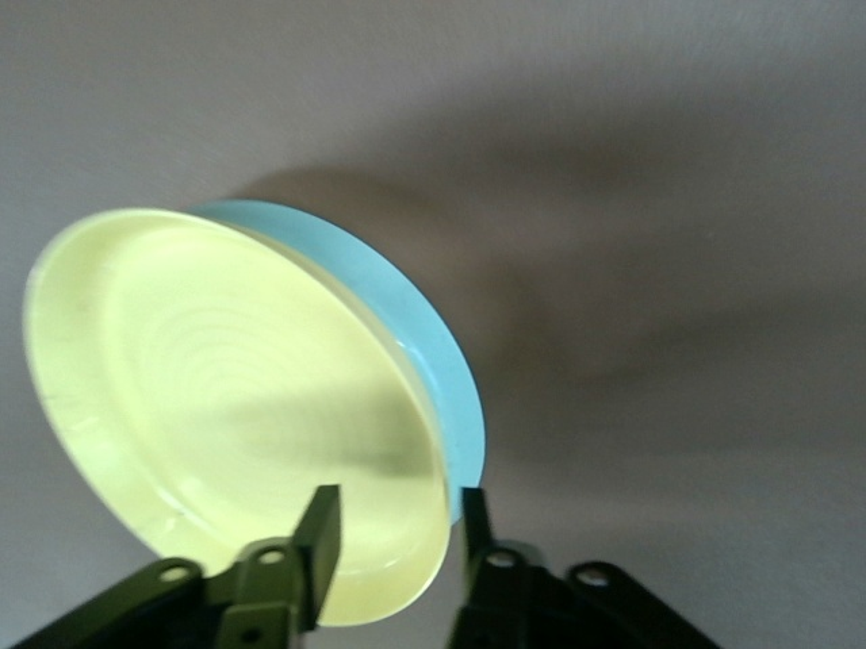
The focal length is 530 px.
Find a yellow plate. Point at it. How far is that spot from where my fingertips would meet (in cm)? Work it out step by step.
Where the fingertips would meet: pixel (401, 517), depth ≈ 16.4 cm
Yellow plate: pixel (214, 379), depth ≈ 19.8 cm
Ahead = object depth − fingertip depth = 19.8 − 16.4 = 3.4 cm
Right of the fingertips ≈ -7.3 cm
Down from the fingertips ≈ -4.0 cm
Total distance = √(ahead² + right² + down²) = √(3.4² + (-7.3)² + (-4.0)²) = 9.0 cm
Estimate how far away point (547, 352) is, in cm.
18.2
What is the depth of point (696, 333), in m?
0.162
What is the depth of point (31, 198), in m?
0.239
